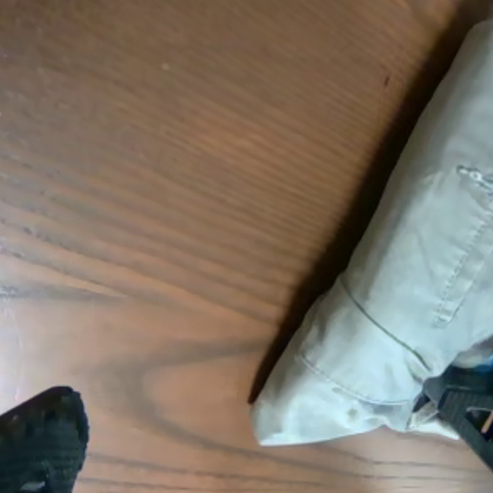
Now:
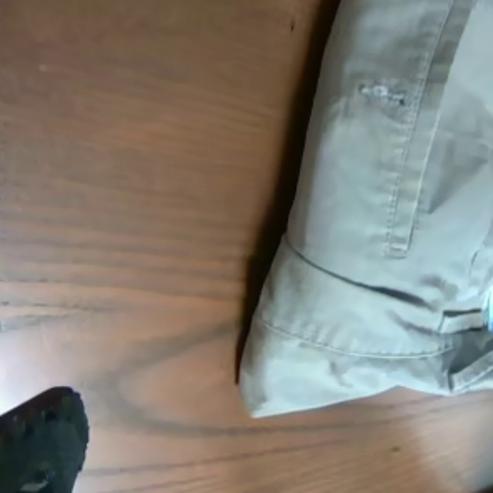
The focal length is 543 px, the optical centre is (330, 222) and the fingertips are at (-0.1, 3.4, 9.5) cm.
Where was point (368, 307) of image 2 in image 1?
[405, 368]
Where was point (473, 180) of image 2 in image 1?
out of view
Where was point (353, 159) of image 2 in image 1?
[433, 230]
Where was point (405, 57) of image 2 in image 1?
out of view
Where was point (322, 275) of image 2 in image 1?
[377, 331]
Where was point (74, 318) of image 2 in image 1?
[122, 303]
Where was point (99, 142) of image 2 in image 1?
[192, 144]
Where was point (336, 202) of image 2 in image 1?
[408, 265]
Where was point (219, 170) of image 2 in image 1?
[287, 197]
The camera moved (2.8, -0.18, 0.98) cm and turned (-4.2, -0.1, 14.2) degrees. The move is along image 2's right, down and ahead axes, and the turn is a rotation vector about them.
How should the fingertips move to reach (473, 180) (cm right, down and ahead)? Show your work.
Same point in image 1: out of view, so can't triangulate
Depth: about 28.0 cm
Right of the camera = (x - centre x) * depth / focal length = (473 - 330) * 28.0 / 543 = 7.4 cm
Down from the camera = (y - centre y) * depth / focal length = (180 - 222) * 28.0 / 543 = -2.2 cm
Offset = (right, down, depth) - fingertips = (7.4, -2.2, 28.0) - (-0.1, 3.4, 9.5) = (7.5, -5.6, 18.5) cm
Is that point where the fingertips would close? no
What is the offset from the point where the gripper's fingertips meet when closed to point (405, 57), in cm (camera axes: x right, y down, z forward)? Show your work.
Same point in image 1: out of view, so can't triangulate
Depth: about 24.9 cm
Right of the camera = (x - centre x) * depth / focal length = (405 - 330) * 24.9 / 543 = 3.4 cm
Down from the camera = (y - centre y) * depth / focal length = (57 - 222) * 24.9 / 543 = -7.6 cm
Offset = (right, down, depth) - fingertips = (3.4, -7.6, 24.9) - (-0.1, 3.4, 9.5) = (3.5, -11.0, 15.4) cm
Is that point where the fingertips would close? no
